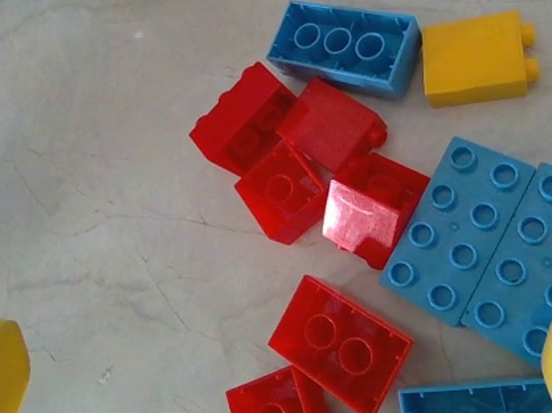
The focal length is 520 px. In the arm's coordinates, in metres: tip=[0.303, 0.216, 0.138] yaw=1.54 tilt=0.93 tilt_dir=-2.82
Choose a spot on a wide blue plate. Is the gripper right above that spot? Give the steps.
Wide blue plate: at (507, 233)
Going straight down, the gripper lands at: (411, 352)
Gap right in the image ≈ 0.038 m
Gap up in the image ≈ 0.037 m
Image right, in the arm's axes = (cos(yaw), sin(yaw)) = (cos(1.54), sin(1.54)) = (0.031, 1.000)
Image up, in the arm's axes = (-sin(yaw), cos(yaw)) = (-1.000, 0.031)
Move = gap right * image right + gap up * image up = 0.038 * (0.031, 1.000) + 0.037 * (-1.000, 0.031) = (-0.036, 0.039) m
Target = tip + move = (0.303, 0.216) + (-0.036, 0.039) = (0.267, 0.255) m
Distance to move = sqrt((-0.036)^2 + 0.039^2) = 0.053 m
Lined up (within 0.02 m)? 0.053 >= 0.02, so no
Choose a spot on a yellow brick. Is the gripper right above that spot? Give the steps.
Yellow brick: at (474, 57)
Going straight down, the gripper lands at: (411, 352)
Gap right in the image ≈ 0.038 m
Gap up in the image ≈ 0.110 m
Image right, in the arm's axes = (cos(yaw), sin(yaw)) = (cos(1.54), sin(1.54)) = (0.031, 1.000)
Image up, in the arm's axes = (-sin(yaw), cos(yaw)) = (-1.000, 0.031)
Move = gap right * image right + gap up * image up = 0.038 * (0.031, 1.000) + 0.110 * (-1.000, 0.031) = (-0.109, 0.041) m
Target = tip + move = (0.303, 0.216) + (-0.109, 0.041) = (0.194, 0.257) m
Distance to move = sqrt((-0.109)^2 + 0.041^2) = 0.116 m
Lined up (within 0.02 m)? 0.116 >= 0.02, so no
